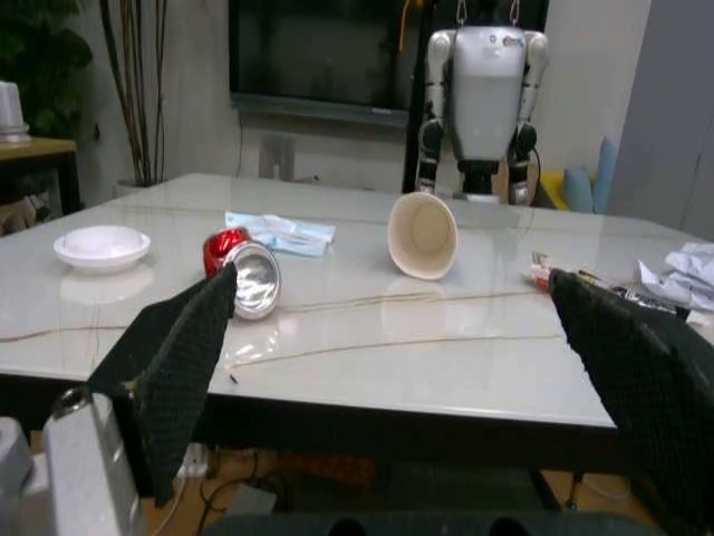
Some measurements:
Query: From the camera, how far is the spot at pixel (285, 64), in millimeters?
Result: Depth: 2313 millimeters.
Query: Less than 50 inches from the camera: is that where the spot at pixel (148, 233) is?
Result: yes
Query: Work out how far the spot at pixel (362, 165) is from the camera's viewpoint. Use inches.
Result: About 101.6 inches.
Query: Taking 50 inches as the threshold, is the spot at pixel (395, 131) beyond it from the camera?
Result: yes
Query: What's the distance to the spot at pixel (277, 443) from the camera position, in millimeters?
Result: 276 millimeters.
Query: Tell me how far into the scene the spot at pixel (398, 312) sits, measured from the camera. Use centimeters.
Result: About 38.7 centimeters.
